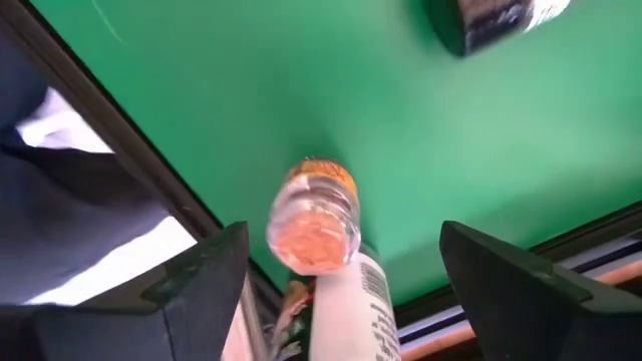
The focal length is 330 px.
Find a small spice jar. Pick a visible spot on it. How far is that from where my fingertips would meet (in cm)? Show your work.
Where the fingertips would meet: pixel (351, 233), depth ≈ 10.9 cm
Small spice jar: pixel (315, 216), depth ≈ 13.4 cm
Ahead = object depth - fingertip depth = 13.4 - 10.9 = 2.5 cm
Right of the fingertips ≈ -1.2 cm
Down from the fingertips ≈ -0.3 cm
Straight-line distance = √(ahead² + right² + down²) = √(2.5² + (-1.2)² + (-0.3)²) = 2.8 cm
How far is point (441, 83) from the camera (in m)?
0.158
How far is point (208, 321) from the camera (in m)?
0.062
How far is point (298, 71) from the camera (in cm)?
16.3
